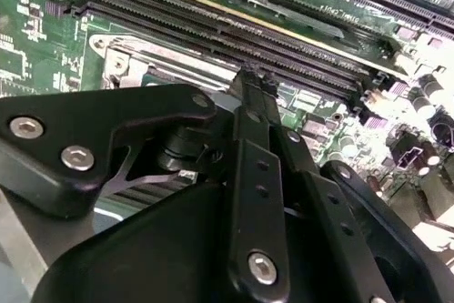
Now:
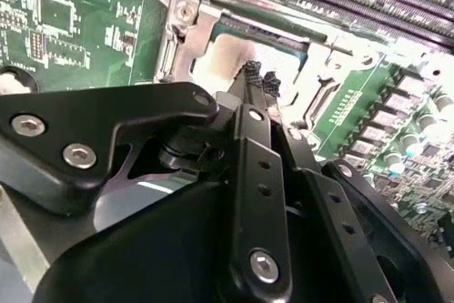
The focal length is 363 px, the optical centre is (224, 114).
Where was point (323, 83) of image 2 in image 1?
hidden
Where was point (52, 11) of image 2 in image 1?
[6, 59]
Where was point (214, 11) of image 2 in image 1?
[142, 64]
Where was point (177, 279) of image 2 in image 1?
on the gripper
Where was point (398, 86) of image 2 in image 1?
[304, 129]
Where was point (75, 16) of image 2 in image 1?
[26, 63]
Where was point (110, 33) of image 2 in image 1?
[57, 78]
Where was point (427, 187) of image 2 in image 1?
hidden
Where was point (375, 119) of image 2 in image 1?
hidden
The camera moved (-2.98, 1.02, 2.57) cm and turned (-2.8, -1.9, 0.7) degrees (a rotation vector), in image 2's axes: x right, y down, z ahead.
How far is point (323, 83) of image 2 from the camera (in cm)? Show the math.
Same point in image 1: hidden, so can't triangulate
Depth by eye ≈ 16.5 cm
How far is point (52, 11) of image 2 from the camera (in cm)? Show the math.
Same point in image 1: (6, 59)
Lens distortion: small
Corrected for the turn = (6, 59) rotated by (2.8, 1.9, -0.7) degrees = (20, 45)
Shift in y = 45 - 11 = 34 px
Pixels from centre = 45 - 114 = -69 px
Depth = (focal length · move down - pixels from centre · move ahead) / shift = (363 · 1.02 - (-69) · 2.57) / 34 = (370.26 - (-177.33)) / 34 = 547.59 / 34 = 16.1 cm
